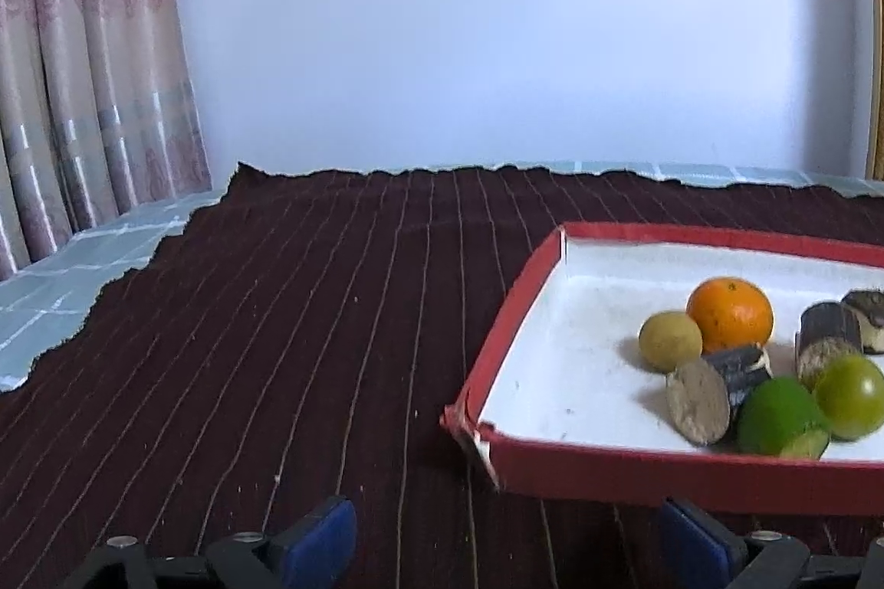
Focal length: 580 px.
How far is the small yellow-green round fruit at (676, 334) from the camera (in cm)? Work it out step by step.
Real span ≈ 2.9 cm
Edges: (641, 354), (696, 324)
Span in pixels = sqrt((696 - 641)^2 + (354 - 324)^2) = 63 px
Depth = focal length * real span / span in pixels = 580 * 2.9 / 63 = 26.7 cm
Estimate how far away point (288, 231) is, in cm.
48.2
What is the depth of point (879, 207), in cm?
47.8
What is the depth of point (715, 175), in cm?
57.8
